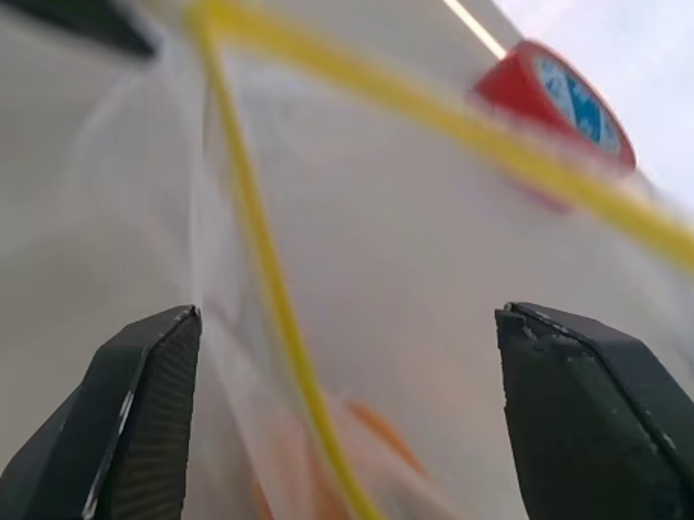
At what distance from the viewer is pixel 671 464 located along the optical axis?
0.063 meters

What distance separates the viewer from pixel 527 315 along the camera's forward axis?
9.5 centimetres

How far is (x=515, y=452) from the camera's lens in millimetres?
93

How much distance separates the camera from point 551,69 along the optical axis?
417 mm

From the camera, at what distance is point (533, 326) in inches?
3.59

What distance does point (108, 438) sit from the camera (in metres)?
0.062

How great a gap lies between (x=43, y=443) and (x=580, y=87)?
1.457 ft

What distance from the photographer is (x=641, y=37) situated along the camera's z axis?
0.692m

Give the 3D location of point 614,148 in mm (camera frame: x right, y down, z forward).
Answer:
(173, -73, 408)

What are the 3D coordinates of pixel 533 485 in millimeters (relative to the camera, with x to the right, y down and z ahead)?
(26, 32, 86)

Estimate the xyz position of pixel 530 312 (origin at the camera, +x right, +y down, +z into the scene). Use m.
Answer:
(0.028, 0.008, 0.096)

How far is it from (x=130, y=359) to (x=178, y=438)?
1.6 cm

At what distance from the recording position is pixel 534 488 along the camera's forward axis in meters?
0.085

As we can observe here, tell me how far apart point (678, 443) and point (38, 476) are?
65mm

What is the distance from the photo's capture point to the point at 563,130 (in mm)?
362

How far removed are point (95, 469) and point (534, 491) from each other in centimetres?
5.9
